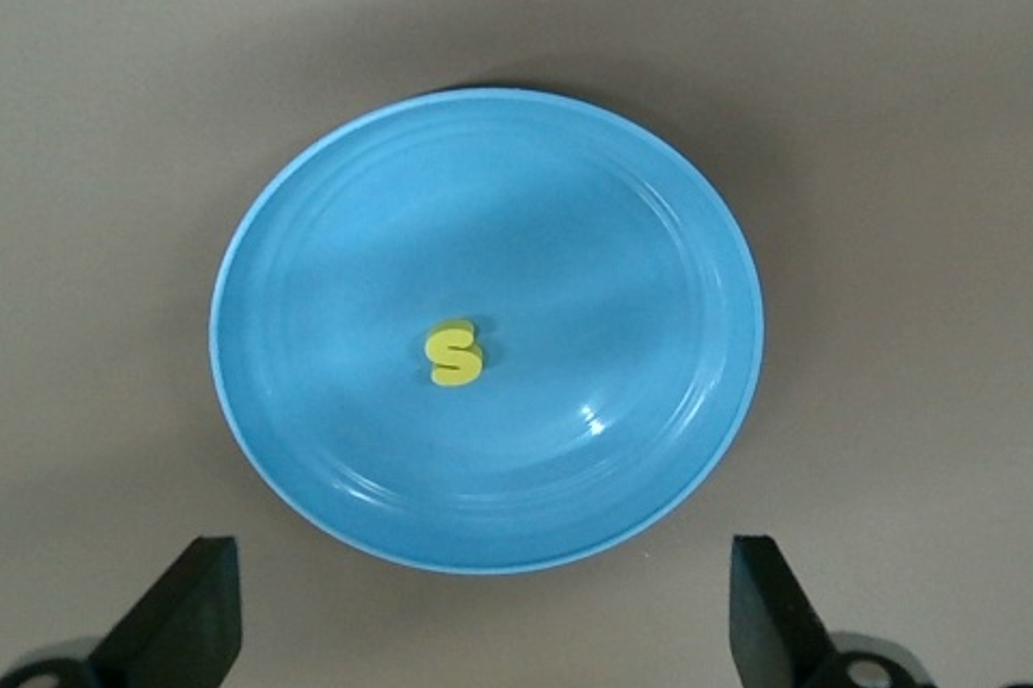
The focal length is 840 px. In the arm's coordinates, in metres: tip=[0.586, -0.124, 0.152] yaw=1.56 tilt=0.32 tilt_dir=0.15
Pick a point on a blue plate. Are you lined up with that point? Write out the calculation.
Blue plate: pixel (521, 213)
Going straight down, the gripper lands at: (487, 248)
Gap right in the picture ≈ 0.012 m
Gap up in the picture ≈ 0.012 m
Picture right, in the arm's axes = (cos(yaw), sin(yaw)) = (cos(1.56), sin(1.56)) = (0.011, 1.000)
Picture up, in the arm's axes = (-sin(yaw), cos(yaw)) = (-1.000, 0.011)
Move = gap right × picture right + gap up × picture up = 0.012 × (0.011, 1.000) + 0.012 × (-1.000, 0.011) = (-0.012, 0.012) m
Goal = tip + move = (0.586, -0.124) + (-0.012, 0.012) = (0.574, -0.112) m
Distance to move = √((-0.012)² + 0.012²) = 0.017 m
Lined up (within 0.02 m)? 0.017 < 0.02, so yes
